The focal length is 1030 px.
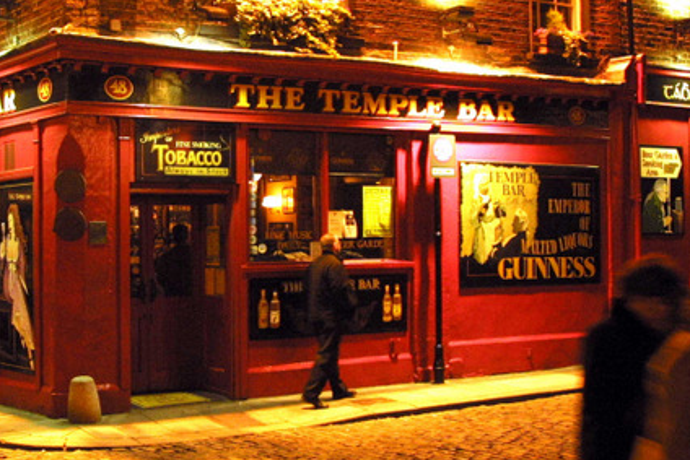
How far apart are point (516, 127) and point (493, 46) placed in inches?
46.7

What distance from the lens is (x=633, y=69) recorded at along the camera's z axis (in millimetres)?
15593

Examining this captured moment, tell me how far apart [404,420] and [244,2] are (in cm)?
521

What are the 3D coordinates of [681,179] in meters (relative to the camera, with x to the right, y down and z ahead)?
(5.17, -0.80, 16.57)

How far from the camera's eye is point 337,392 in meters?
12.2

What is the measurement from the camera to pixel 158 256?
41.5 feet

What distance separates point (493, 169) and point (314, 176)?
9.35 ft

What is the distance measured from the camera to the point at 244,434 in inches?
409

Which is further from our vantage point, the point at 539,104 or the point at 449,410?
the point at 539,104

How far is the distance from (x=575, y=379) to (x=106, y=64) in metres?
7.44

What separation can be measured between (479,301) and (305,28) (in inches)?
176

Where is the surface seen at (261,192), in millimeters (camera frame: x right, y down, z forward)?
(-1032, -460, 12603)

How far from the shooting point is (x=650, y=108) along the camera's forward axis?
16.1m

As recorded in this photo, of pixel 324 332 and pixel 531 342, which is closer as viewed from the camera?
pixel 324 332

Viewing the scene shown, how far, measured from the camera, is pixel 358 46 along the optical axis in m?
13.2

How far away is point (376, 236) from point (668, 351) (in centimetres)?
942

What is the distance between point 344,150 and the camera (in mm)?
13239

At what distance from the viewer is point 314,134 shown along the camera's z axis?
12.9 metres

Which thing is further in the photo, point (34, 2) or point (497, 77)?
point (497, 77)

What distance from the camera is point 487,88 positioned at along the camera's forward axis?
1415 centimetres

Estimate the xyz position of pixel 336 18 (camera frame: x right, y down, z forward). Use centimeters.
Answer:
(-11, -267, 1291)
